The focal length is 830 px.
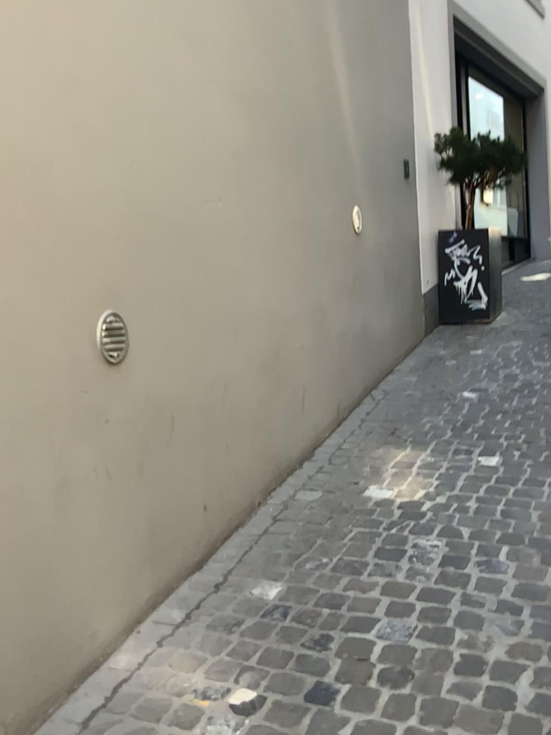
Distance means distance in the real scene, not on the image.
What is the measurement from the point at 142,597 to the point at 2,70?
151 cm

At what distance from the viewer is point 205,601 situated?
8.35 feet

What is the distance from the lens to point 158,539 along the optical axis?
2.58 metres

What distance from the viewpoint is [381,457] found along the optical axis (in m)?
3.69

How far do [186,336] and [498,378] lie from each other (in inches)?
99.5

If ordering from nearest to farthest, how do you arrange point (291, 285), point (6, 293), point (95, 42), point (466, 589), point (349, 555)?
point (6, 293) < point (95, 42) < point (466, 589) < point (349, 555) < point (291, 285)

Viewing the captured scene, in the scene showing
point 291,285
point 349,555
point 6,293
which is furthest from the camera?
point 291,285

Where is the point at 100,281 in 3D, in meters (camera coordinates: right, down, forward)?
(-0.49, -0.24, 2.30)

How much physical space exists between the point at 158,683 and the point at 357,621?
22.7 inches

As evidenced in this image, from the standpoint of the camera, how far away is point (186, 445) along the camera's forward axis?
2.75 metres

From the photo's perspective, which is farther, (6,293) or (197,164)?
(197,164)

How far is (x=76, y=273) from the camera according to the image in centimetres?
220

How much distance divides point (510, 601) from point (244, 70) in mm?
2168

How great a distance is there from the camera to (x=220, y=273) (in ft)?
9.91

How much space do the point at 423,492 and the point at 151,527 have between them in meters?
1.18

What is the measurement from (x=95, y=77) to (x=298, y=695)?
171cm

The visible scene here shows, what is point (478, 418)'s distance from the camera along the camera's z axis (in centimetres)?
408

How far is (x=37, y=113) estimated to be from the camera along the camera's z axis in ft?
6.68

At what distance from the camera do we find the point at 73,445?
218cm

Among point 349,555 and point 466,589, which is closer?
point 466,589

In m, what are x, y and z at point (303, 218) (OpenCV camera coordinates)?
(0.13, -0.70, 3.86)

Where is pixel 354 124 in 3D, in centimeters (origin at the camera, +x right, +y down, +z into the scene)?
(45, -138, 466)
